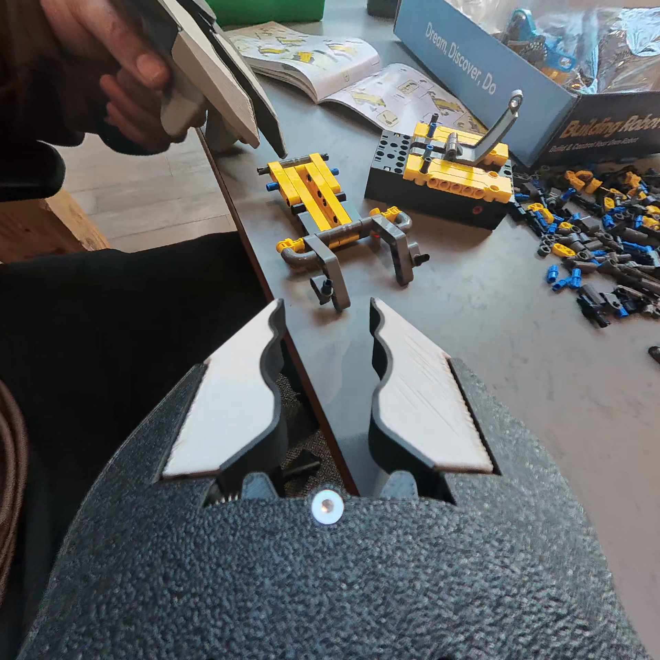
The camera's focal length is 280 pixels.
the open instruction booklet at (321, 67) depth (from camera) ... 284 mm
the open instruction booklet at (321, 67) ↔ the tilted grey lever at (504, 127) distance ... 214 mm
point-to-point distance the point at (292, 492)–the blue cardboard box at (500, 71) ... 835 mm
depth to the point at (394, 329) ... 110 mm
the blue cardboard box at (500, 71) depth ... 260 mm
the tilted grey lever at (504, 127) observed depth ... 175 mm
